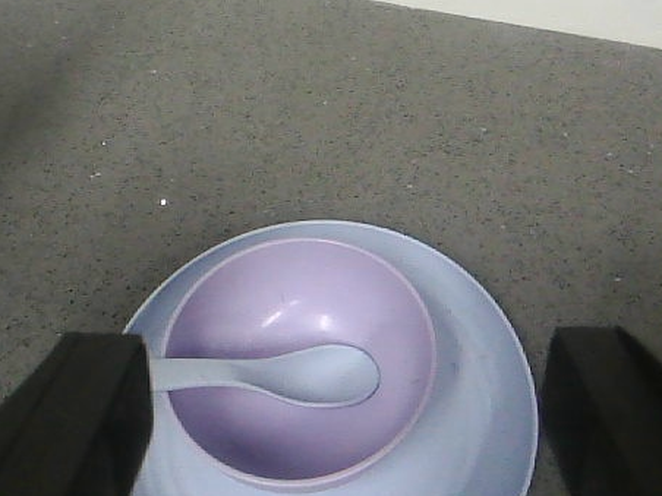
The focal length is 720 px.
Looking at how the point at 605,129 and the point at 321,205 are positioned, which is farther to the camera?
the point at 605,129

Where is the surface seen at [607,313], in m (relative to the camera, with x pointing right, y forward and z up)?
(0.163, 0.429, -0.039)

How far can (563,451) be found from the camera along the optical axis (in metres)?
0.107

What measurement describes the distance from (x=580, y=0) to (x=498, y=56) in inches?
3.10

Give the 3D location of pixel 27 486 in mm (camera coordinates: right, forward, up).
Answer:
(-30, 76, -24)

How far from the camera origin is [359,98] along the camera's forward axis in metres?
0.556

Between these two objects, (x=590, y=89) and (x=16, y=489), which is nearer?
(x=16, y=489)

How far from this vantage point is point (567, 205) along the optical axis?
18.96 inches

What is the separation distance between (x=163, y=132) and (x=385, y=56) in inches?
7.56

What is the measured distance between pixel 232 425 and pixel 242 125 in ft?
0.816

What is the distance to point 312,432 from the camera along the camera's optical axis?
1.236 feet

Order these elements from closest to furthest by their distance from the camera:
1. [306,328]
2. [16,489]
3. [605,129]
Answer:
[16,489]
[306,328]
[605,129]

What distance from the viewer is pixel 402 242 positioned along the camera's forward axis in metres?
0.427

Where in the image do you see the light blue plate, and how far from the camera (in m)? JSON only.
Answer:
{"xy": [481, 423], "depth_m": 0.376}

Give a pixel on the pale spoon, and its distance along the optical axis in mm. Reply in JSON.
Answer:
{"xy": [305, 376], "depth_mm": 390}

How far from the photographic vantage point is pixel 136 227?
1.576 feet

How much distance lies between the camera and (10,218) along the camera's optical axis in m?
0.489

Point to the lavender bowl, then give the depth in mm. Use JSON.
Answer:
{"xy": [305, 423], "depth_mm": 380}

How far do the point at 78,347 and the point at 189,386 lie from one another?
0.246 meters

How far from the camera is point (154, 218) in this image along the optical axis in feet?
1.593
